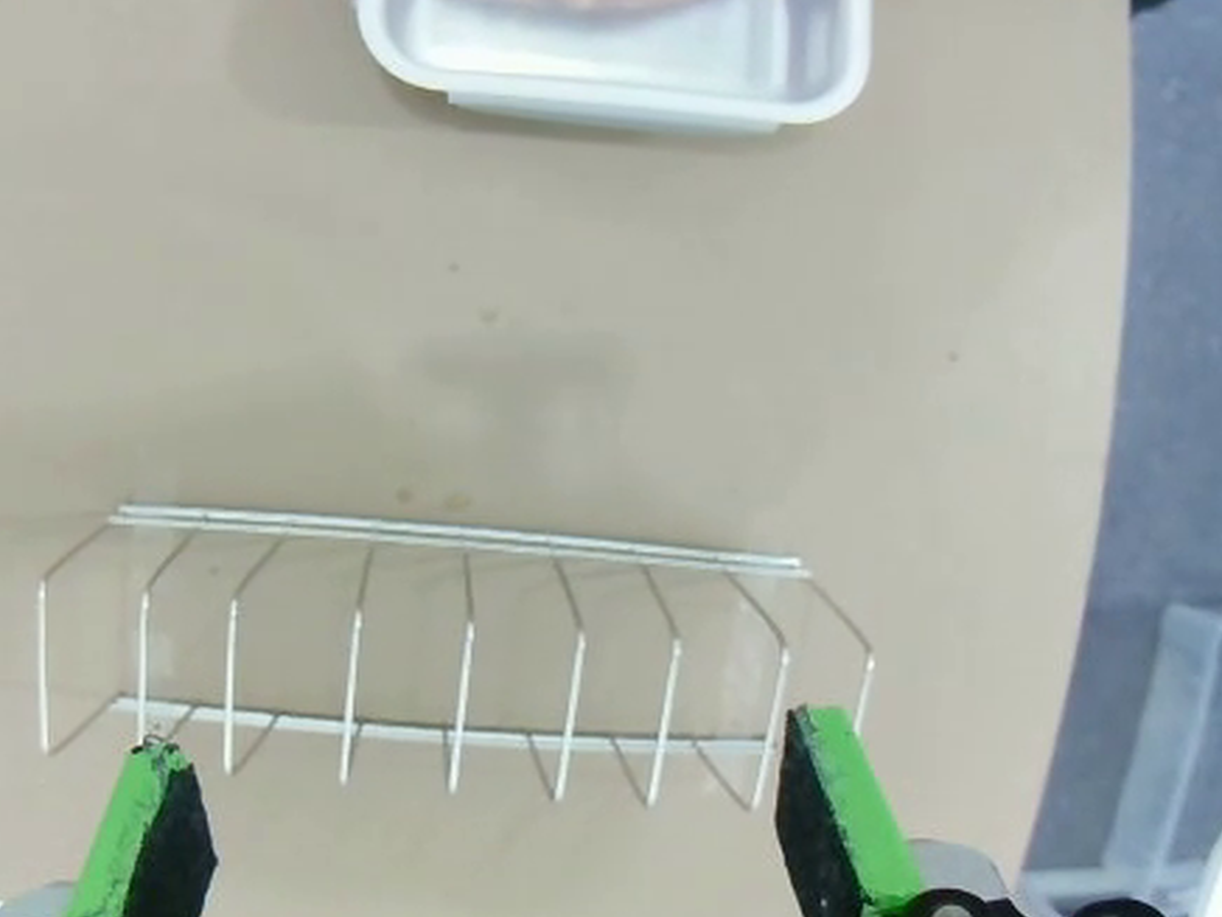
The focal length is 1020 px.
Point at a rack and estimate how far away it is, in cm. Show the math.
Pixel: (362, 632)
Edge pixels: (443, 783), (463, 528)
Size in the image = sqrt((463 - 443)^2 + (783 - 528)^2) = 256 px
Physical size ≈ 11.5 cm
Depth = focal length * physical size / size in the image = 1020 * 11.5 / 256 = 45.8 cm
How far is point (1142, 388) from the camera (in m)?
1.36
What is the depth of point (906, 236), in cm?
41.7
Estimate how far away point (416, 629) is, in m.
0.43
